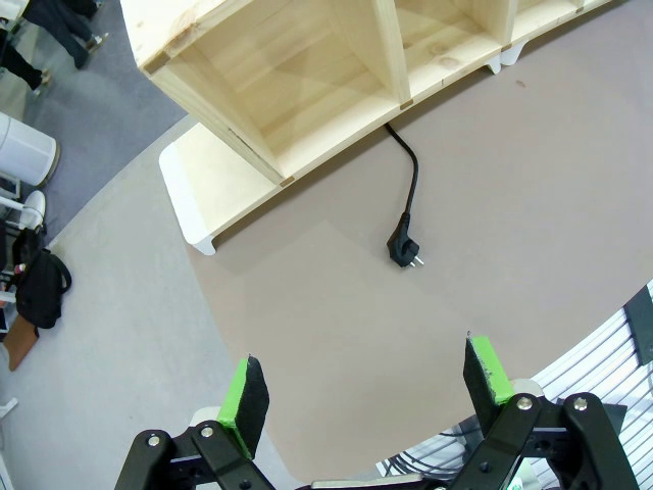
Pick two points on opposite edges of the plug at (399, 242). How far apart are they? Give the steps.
Real size ≈ 3.3 cm
Opposite edges: (387, 246), (411, 239)
Size in the image = √((411 − 387)² + (246 − 239)²) = 25 px
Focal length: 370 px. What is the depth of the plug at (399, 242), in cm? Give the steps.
Distance from the camera = focal length × real size ÷ size in the image = 370 × 3.3 ÷ 25 = 48.8 cm
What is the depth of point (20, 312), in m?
1.669
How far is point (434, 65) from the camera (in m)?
0.454
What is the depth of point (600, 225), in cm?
41.9
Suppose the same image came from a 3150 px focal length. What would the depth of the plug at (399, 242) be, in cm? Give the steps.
Distance from the camera = focal length × real size ÷ size in the image = 3150 × 3.3 ÷ 25 = 415.8 cm
